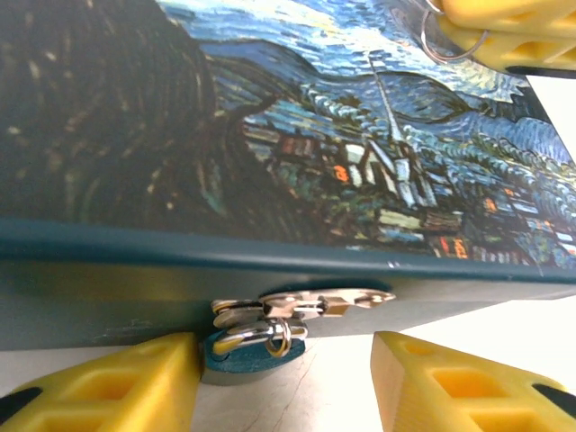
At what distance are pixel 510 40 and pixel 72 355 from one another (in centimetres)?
13.5

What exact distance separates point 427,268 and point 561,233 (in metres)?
0.05

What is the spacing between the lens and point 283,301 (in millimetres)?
58

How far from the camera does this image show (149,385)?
6.4 cm

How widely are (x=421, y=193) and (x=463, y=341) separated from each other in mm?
124

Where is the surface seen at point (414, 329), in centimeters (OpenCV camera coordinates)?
(5.4, 4.7, 14.6)

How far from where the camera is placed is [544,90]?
1.264ft

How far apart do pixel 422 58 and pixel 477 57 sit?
0.81 inches

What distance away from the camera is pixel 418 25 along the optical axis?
90 mm

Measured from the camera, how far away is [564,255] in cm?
7.5

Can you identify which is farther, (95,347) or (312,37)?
(95,347)

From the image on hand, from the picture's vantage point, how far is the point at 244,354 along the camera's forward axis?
87 mm

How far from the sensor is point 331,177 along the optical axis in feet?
0.18

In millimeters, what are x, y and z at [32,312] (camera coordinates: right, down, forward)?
(-42, 16, 59)

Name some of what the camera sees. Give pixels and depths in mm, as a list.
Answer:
- padlock (236, 364): 88 mm
- painted tin (315, 135): 57 mm

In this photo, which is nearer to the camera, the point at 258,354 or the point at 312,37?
the point at 312,37

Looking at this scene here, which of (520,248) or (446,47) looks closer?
(520,248)

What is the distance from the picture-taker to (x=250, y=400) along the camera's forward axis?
10.4 centimetres
